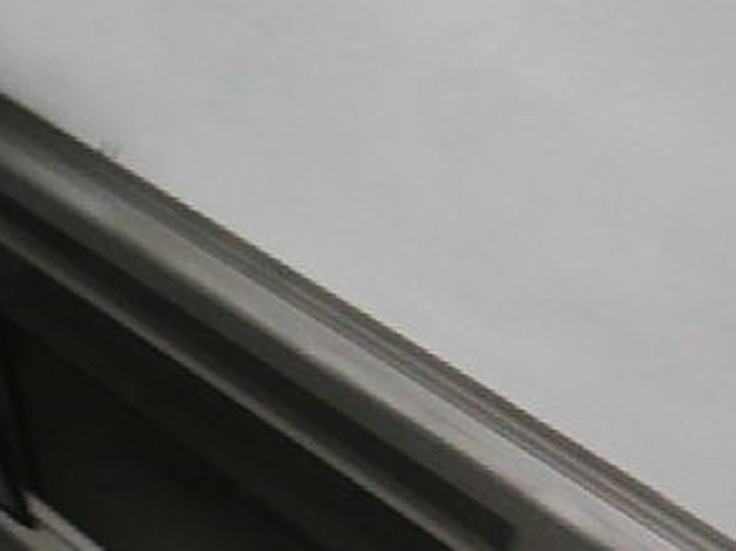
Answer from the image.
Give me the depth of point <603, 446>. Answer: Maybe 289 millimetres.
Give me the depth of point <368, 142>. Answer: Maybe 308 millimetres.
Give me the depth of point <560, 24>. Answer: Maybe 279 millimetres.
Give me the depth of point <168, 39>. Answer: Maybe 334 millimetres.
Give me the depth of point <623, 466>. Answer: Maybe 288 millimetres.
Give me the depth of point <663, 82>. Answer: Maybe 269 millimetres.
